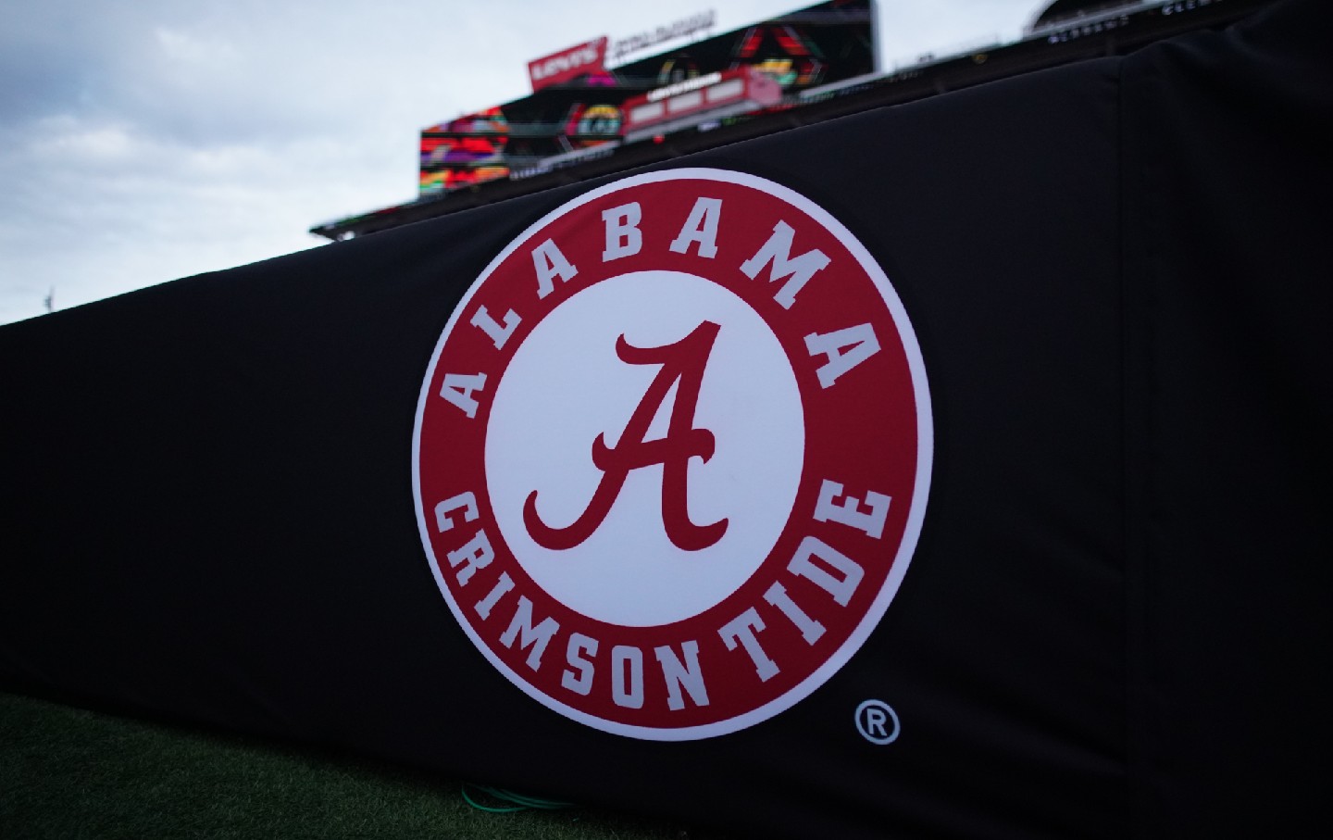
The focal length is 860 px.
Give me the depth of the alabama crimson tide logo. about 44.4 in
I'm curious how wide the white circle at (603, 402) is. about 18.7 in
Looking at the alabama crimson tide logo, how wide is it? about 29.4 in
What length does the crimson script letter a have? about 14.1 in
